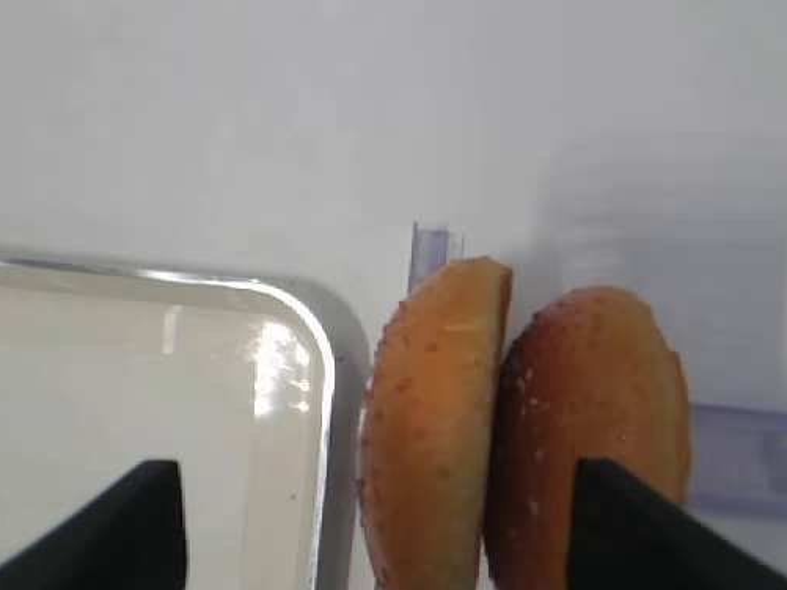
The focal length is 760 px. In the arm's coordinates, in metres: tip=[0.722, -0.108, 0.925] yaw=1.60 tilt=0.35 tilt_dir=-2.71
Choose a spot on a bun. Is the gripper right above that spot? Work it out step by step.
Bun: at (428, 411)
Going straight down, the gripper lands at: (395, 472)
Error right in the image ≈ 0.006 m
Error up in the image ≈ 0.013 m
Image right, in the arm's axes = (cos(yaw), sin(yaw)) = (cos(1.60), sin(1.60)) = (-0.029, 1.000)
Image up, in the arm's axes = (-sin(yaw), cos(yaw)) = (-1.000, -0.029)
Move = error right × image right + error up × image up = 0.006 × (-0.029, 1.000) + 0.013 × (-1.000, -0.029) = (-0.013, 0.006) m
Goal = tip + move = (0.722, -0.108) + (-0.013, 0.006) = (0.709, -0.102) m
Distance to move = √((-0.013)² + 0.006²) = 0.014 m
Lined up (within 0.02 m)? 0.014 < 0.02, so yes
